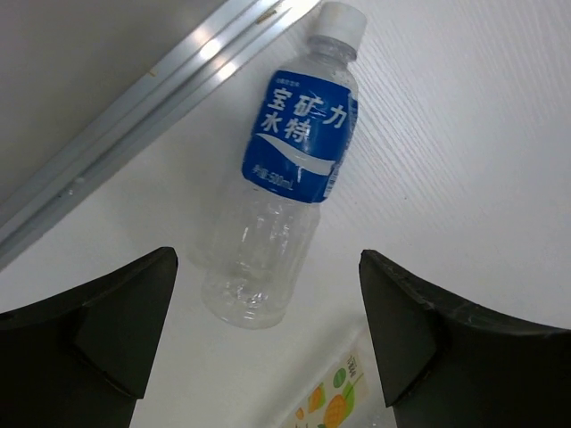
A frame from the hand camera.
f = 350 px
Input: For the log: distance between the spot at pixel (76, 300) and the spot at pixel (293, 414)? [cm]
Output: 29 cm
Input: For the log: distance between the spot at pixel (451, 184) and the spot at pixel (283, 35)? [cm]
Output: 17 cm
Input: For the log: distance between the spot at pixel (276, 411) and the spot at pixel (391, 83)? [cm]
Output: 32 cm
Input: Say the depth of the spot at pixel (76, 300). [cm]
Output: It's 9 cm away.
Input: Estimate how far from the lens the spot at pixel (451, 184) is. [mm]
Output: Estimated at 269 mm.
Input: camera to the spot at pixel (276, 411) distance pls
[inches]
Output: 14 in or so.
